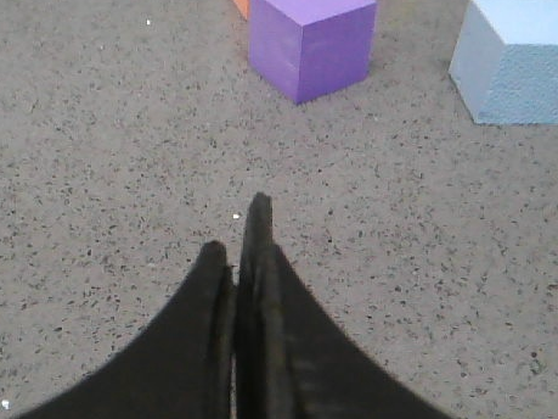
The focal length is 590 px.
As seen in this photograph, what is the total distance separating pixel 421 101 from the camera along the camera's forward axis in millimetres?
394

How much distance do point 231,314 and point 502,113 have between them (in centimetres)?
30.9

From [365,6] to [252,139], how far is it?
0.108 meters

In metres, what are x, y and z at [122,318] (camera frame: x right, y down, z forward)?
(-0.069, 0.048, 0.267)

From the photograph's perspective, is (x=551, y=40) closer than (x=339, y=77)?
Yes

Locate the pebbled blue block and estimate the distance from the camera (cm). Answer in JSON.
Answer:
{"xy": [527, 60], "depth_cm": 34.5}

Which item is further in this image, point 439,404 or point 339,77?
point 339,77

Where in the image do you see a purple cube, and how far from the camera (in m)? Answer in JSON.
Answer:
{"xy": [313, 35], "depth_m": 0.353}

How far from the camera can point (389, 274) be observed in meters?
0.292

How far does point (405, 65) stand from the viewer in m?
0.424

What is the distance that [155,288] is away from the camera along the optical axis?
0.914ft

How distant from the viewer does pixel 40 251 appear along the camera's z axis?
0.953ft

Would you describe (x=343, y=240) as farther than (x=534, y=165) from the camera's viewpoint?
No

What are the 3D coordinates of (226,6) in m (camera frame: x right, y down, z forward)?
(-0.043, -0.167, 0.479)

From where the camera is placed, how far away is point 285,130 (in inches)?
14.38

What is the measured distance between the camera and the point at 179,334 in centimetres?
8.4

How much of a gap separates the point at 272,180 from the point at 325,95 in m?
0.091

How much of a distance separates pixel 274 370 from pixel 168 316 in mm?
21

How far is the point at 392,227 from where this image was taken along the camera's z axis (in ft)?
1.028
